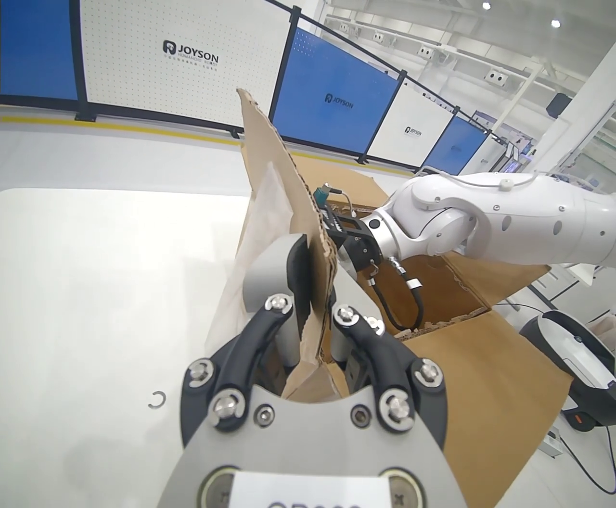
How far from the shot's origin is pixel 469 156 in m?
4.008

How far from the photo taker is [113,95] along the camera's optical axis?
1.652m

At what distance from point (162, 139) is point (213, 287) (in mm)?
2073

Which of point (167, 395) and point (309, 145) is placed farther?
point (309, 145)

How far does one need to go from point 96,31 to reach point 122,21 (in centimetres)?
19.0

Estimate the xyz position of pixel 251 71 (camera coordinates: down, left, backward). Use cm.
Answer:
(-163.7, 55.5, -197.8)

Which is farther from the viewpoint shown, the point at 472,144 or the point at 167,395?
the point at 472,144

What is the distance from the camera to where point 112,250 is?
35.2 cm

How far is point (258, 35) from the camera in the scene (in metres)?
1.798

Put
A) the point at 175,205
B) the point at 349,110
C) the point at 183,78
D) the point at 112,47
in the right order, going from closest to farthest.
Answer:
the point at 175,205
the point at 112,47
the point at 183,78
the point at 349,110

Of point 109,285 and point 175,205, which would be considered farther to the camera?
point 175,205

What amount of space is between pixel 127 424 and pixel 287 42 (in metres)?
2.669

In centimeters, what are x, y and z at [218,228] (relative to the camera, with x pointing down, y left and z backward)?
(-5.5, 19.7, -47.4)

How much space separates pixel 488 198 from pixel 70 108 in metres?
2.660

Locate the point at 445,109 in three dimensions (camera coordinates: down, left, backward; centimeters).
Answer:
(-213.7, -194.0, -326.7)

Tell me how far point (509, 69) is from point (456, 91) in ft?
3.410

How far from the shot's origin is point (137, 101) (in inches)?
68.85

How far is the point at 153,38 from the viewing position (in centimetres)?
152.8

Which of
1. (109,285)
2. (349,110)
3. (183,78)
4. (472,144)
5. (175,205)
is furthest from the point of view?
(472,144)

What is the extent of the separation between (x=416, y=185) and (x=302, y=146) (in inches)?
109.94

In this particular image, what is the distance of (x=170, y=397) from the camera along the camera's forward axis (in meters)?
0.254

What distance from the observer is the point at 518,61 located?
3.974m

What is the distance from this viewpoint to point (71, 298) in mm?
284
